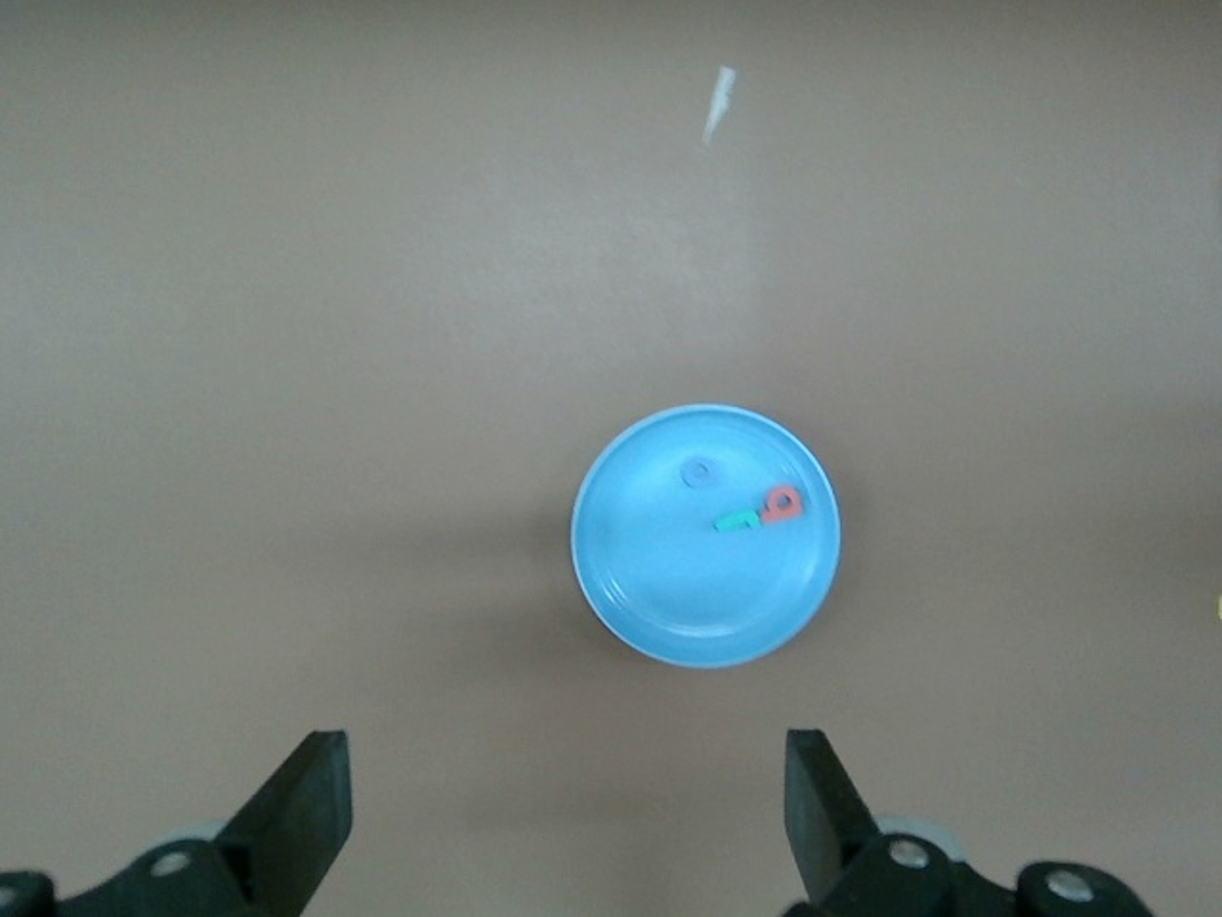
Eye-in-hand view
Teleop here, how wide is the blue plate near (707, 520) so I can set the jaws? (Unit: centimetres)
I'd put it at 19.6 centimetres.
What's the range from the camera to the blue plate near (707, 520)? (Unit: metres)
Roughly 0.560 metres.
